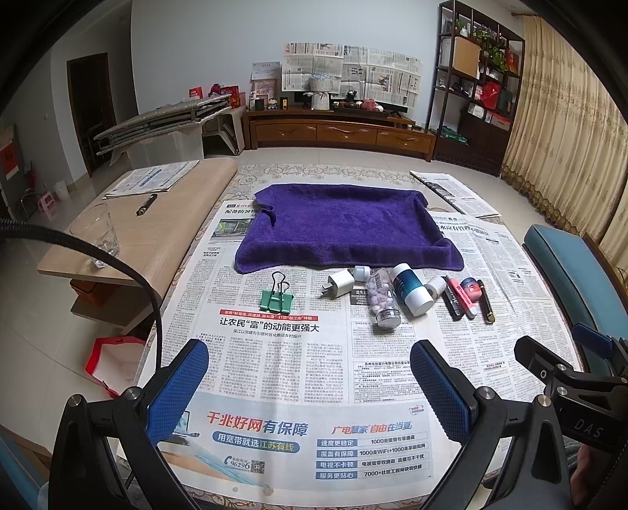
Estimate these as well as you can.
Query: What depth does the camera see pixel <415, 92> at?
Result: 1662 mm
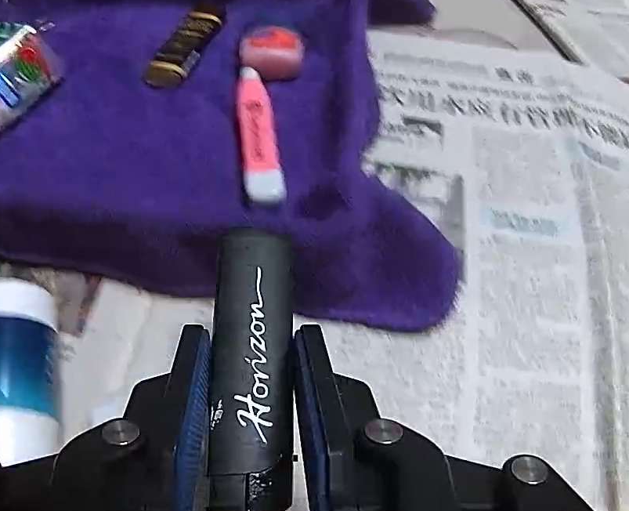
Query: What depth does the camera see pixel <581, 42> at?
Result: 295 mm
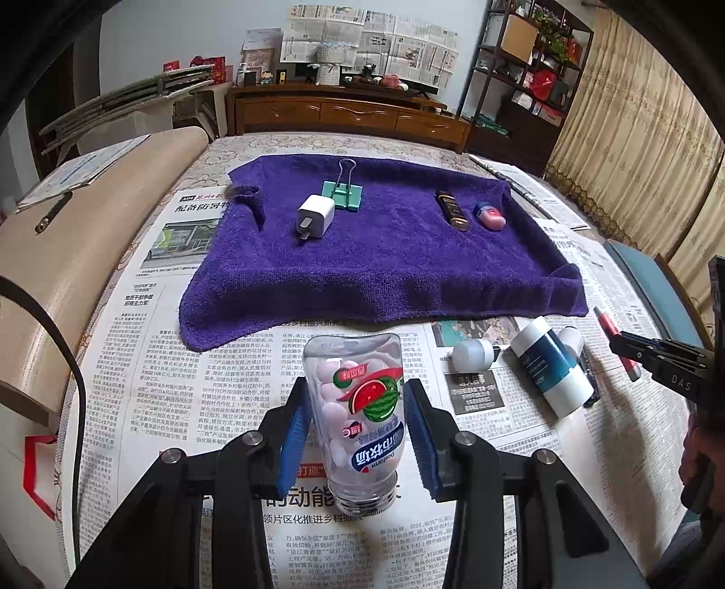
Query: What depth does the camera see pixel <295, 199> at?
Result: 271 mm
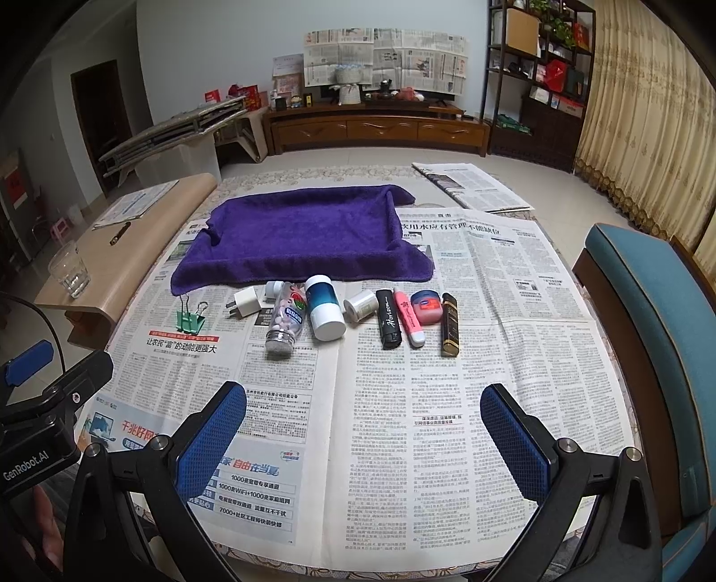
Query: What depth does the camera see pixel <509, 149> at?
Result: 1918 mm
